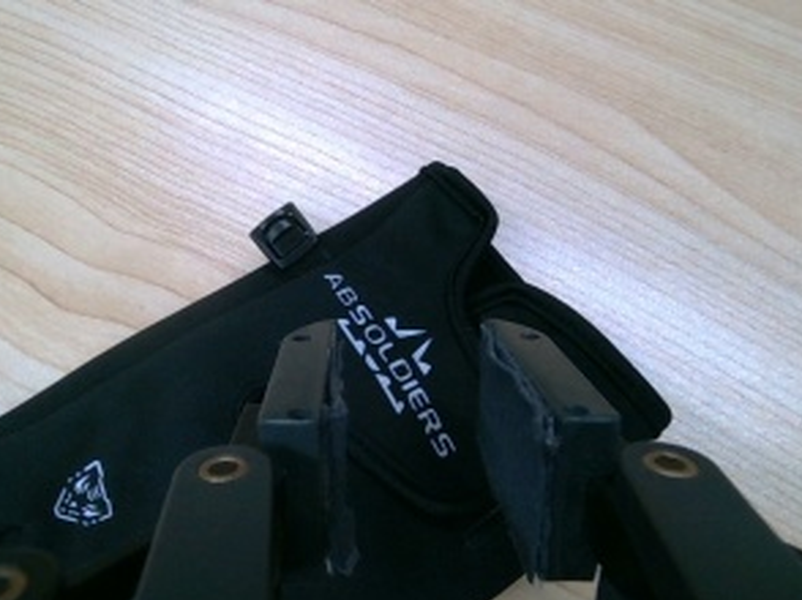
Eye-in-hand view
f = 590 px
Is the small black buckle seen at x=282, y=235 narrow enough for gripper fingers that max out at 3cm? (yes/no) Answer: yes
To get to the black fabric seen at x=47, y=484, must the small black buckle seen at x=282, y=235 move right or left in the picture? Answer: left
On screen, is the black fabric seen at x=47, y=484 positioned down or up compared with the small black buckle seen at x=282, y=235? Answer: down
